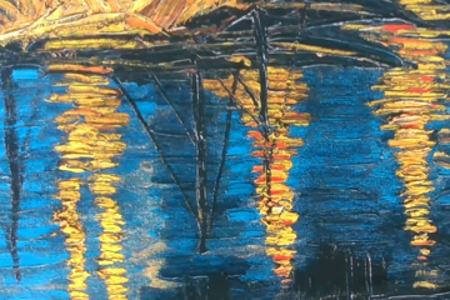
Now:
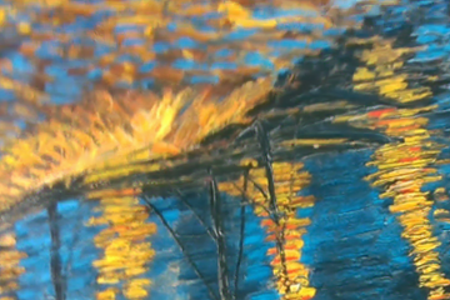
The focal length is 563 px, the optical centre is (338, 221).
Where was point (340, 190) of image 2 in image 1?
[339, 112]
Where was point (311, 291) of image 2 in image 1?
[294, 217]
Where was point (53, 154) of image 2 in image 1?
[6, 5]
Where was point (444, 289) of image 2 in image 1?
[428, 235]
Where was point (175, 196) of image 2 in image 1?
[152, 85]
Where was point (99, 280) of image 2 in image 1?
[61, 167]
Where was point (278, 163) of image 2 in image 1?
[274, 67]
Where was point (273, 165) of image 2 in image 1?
[268, 69]
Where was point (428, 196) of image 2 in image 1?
[431, 136]
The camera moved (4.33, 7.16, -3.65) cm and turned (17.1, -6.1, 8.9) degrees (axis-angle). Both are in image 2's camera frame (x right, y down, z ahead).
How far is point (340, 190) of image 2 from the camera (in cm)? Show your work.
Same point in image 1: (339, 112)
Lens distortion: small
Corrected for the turn = (339, 112) rotated by (-17.1, 6.1, -8.9) degrees = (395, 277)
Parallax in y = 277 - 190 = 87 px
Pixels from centre = 277 - 221 = 56 px
Depth = (focal length * move down - pixels from centre * move ahead) / parallax = (563 * 7.16 - 56 * (-3.65)) / 87 = (4031.08 - (-204.4)) / 87 = 4235.48 / 87 = 48.7 cm
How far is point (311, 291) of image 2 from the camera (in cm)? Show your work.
Same point in image 1: (294, 217)
Lens distortion: small
Corrected for the turn = (294, 217) rotated by (-17.1, 6.1, -8.9) degrees = (367, 392)
Parallax in y = 392 - 291 = 101 px
Pixels from centre = 392 - 221 = 171 px
Depth = (focal length * move down - pixels from centre * move ahead) / parallax = (563 * 7.16 - 171 * (-3.65)) / 101 = (4031.08 - (-624.15)) / 101 = 4655.23 / 101 = 46.1 cm
